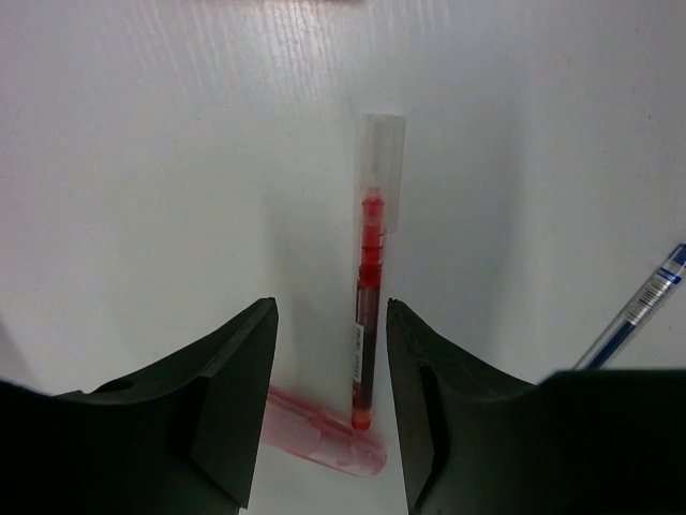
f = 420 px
[request] Estimate how far from the lens the point at 170,140 is. Roughly is fine.
[reply] Approximately 16 cm.
[request] Is the point at 191,275 nearer the camera than the point at 430,334, or is it the reverse?
[reply] The point at 430,334 is nearer.
[request] So how far away from us is the point at 23,312 in this picture? Roughly is fine.
[reply] The depth is 19 cm.
[request] Let me know the depth of the point at 29,79. Roughly is fine.
[reply] I'd say 15 cm.
[request] How far away does the point at 543,72 sit from the point where this was shot? Roughly is fine.
[reply] 14 cm.
[request] What's the range from the camera to the point at 317,146? Roughly is fine.
[reply] Depth: 16 cm.
